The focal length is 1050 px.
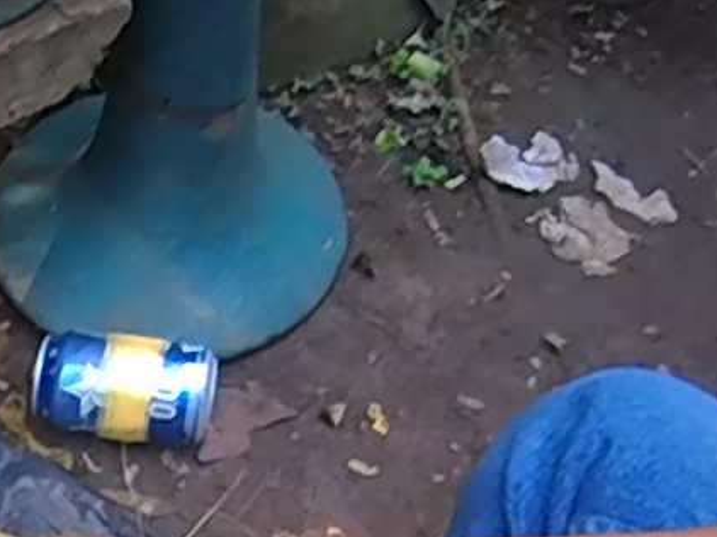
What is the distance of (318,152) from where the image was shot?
0.882 m

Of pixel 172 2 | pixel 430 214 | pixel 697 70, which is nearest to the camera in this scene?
pixel 172 2

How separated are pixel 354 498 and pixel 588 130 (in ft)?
1.468

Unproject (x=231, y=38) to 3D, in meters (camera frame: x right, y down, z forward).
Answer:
(-0.080, -0.146, 0.656)

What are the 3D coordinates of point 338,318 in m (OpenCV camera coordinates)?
(-0.016, 0.038, 0.804)

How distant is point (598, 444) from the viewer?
0.481 metres

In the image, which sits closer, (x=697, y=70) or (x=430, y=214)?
(x=430, y=214)

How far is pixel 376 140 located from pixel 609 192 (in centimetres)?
20.6

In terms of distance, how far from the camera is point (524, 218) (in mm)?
894

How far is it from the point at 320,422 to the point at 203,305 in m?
0.116

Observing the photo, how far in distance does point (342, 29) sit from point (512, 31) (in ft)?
0.633

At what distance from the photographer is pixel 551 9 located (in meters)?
1.059

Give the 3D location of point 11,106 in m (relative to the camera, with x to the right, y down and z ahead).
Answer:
(-0.184, -0.086, 0.537)

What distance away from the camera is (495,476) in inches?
20.05

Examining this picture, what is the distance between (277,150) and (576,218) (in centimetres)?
26.2

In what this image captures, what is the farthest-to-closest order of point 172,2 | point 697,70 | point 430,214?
point 697,70
point 430,214
point 172,2

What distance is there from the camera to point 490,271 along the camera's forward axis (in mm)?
856

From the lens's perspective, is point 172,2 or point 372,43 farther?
point 372,43

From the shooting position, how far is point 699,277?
2.979 ft

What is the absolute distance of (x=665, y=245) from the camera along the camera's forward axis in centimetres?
91.9

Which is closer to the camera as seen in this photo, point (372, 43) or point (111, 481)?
point (111, 481)

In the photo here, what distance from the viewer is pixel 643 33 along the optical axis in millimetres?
1099

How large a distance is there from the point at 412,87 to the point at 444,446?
0.356 meters
